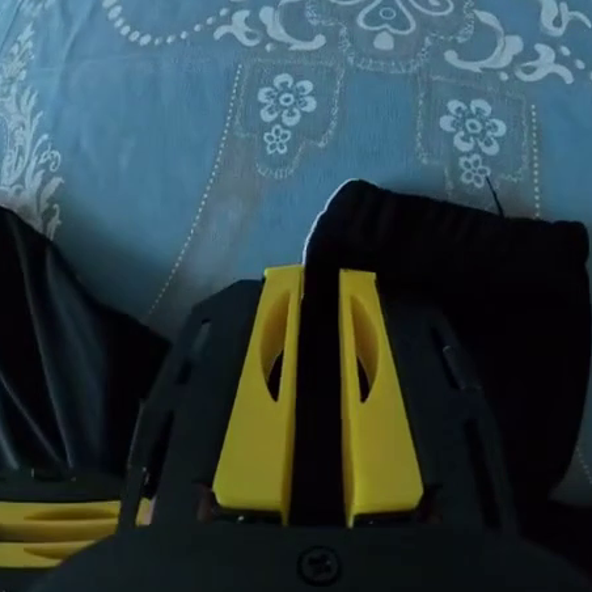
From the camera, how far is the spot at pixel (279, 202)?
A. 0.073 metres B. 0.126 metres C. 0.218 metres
C

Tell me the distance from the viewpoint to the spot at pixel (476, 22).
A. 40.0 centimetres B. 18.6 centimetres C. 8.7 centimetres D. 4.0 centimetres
B

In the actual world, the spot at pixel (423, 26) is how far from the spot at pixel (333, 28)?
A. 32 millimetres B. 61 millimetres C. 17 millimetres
B

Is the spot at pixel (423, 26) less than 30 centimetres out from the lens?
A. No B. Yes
B

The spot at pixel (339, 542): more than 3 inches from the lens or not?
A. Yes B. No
B

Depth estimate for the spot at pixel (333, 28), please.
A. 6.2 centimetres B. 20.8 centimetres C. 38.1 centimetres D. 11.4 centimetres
B

